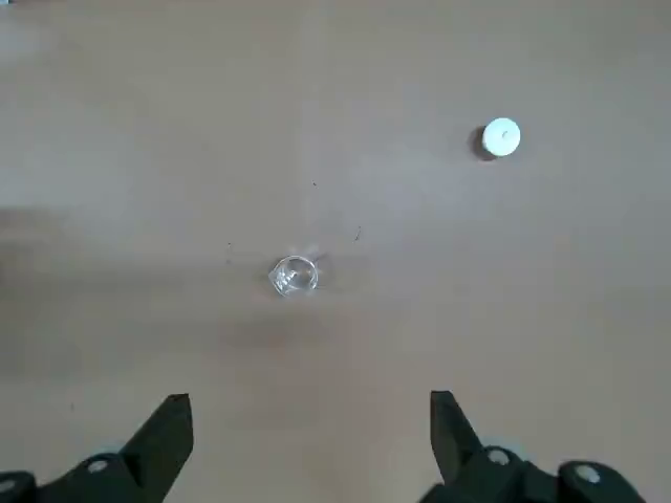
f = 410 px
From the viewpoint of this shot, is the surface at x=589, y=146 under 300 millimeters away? nope
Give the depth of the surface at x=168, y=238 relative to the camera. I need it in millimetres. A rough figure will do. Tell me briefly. That's 611 millimeters.
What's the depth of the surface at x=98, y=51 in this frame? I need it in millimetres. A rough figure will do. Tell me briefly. 586 millimeters from the camera.
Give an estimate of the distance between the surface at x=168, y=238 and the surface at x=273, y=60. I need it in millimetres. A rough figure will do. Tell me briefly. approx 306 millimeters
